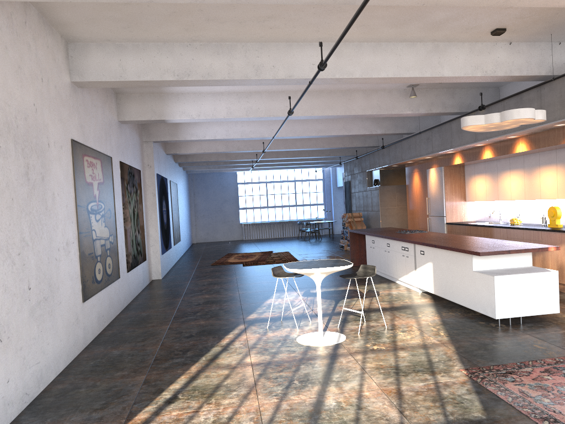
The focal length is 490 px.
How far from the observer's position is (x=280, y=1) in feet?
13.9

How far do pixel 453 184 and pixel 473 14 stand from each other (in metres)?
6.44

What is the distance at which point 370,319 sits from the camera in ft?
22.9

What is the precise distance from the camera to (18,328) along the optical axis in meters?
4.38

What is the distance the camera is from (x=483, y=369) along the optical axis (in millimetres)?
4761

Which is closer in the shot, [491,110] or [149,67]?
[149,67]

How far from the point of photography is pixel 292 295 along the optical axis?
9217mm

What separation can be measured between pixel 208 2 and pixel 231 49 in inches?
102

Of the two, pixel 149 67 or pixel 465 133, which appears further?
pixel 465 133

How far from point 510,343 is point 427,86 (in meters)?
6.12

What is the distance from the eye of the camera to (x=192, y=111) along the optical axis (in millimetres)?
9486

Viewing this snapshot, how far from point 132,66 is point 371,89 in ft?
16.8

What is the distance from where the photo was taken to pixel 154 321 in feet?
25.0

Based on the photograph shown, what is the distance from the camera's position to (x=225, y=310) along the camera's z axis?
8.15 meters

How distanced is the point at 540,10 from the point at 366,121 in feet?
23.0

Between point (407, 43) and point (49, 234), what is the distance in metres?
5.38

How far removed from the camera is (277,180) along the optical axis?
25915mm

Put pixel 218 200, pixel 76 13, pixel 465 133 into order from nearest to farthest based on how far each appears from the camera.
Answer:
pixel 76 13
pixel 465 133
pixel 218 200

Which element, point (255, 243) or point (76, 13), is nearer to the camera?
point (76, 13)

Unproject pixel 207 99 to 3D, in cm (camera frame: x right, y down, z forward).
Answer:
(-186, -240, 952)

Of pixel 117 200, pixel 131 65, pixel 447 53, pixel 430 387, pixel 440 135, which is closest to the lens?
pixel 430 387

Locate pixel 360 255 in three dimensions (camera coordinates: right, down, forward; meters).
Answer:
(1.51, 0.87, 12.84)

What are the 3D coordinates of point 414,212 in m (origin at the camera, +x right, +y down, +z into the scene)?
(3.22, -0.28, 14.12)
